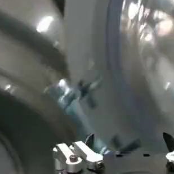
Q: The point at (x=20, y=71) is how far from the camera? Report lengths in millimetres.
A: Maybe 276 millimetres.
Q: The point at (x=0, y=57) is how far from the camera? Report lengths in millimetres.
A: Maybe 263 millimetres.
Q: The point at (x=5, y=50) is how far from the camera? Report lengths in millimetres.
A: Maybe 268 millimetres.
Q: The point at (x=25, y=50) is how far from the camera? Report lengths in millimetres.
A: Maybe 284 millimetres.
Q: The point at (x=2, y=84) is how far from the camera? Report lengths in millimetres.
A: Maybe 261 millimetres.
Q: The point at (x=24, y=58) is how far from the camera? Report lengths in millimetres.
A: Maybe 282 millimetres.
